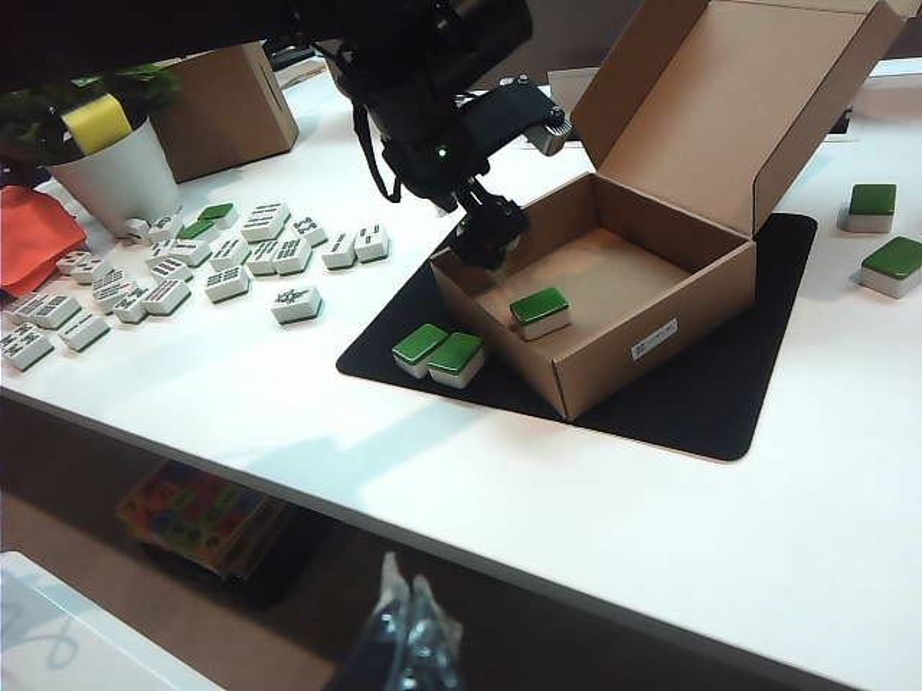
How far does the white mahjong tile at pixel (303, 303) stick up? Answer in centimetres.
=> 2.3 cm
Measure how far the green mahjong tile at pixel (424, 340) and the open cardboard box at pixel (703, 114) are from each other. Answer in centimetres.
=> 31.1 cm
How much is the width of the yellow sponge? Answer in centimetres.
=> 7.2 cm
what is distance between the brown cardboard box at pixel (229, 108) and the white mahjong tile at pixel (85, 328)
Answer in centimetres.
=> 45.4 cm
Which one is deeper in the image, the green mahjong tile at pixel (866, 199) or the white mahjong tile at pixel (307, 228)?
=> The white mahjong tile
